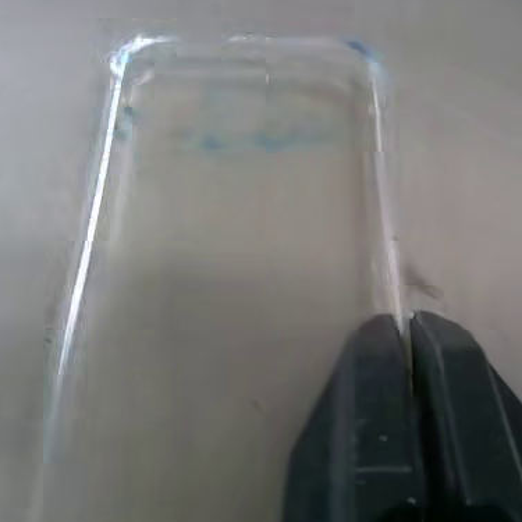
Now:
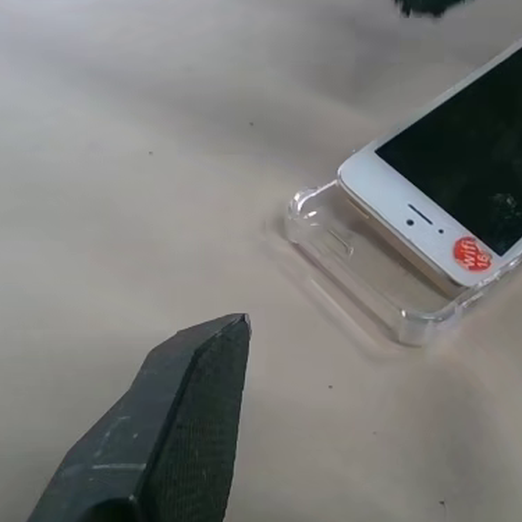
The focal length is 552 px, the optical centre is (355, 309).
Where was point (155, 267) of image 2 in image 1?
out of view
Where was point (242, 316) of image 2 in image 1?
moved
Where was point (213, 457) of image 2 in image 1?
on the gripper
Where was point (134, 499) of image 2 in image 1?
on the gripper
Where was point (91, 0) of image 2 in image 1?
out of view
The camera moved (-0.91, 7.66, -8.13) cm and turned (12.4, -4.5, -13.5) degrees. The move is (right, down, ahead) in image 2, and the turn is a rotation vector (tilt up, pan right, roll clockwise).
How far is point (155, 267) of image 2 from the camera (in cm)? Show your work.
Same point in image 1: out of view, so can't triangulate
Estimated depth ≈ 14.1 cm
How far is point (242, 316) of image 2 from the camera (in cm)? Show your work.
Same point in image 1: it moved, so can't triangulate
Estimated depth ≈ 10.1 cm
